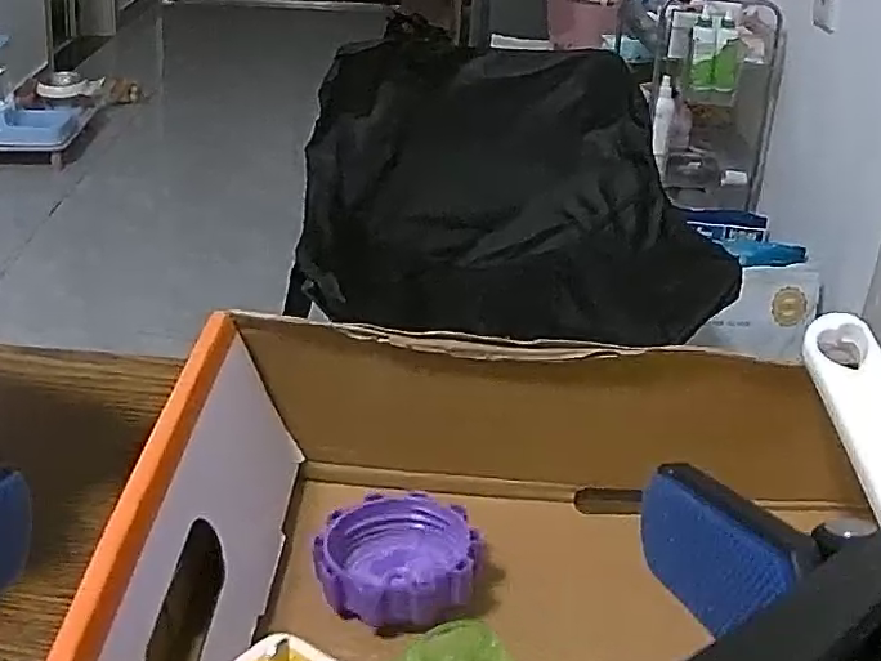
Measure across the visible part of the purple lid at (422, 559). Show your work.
Actual size ≈ 5.5 cm
Edges: (314, 573), (485, 551)
Size in pixels = sqrt((485 - 314)^2 + (573 - 551)^2) = 172 px
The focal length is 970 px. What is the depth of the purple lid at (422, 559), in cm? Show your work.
Distance from the camera = focal length * actual size / size in pixels = 970 * 5.5 / 172 = 31.0 cm
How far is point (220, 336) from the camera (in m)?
0.32
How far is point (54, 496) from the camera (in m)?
0.34
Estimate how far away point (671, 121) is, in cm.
177.7
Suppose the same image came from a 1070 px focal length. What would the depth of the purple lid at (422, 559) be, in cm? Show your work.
Distance from the camera = focal length * actual size / size in pixels = 1070 * 5.5 / 172 = 34.2 cm
